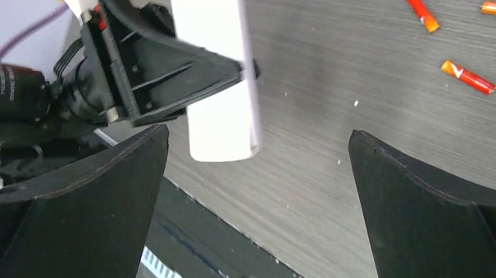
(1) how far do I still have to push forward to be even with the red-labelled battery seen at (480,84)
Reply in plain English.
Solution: 9.5 centimetres in the pointing direction.
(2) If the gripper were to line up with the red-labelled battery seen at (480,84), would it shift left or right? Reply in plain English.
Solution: Looks like right.
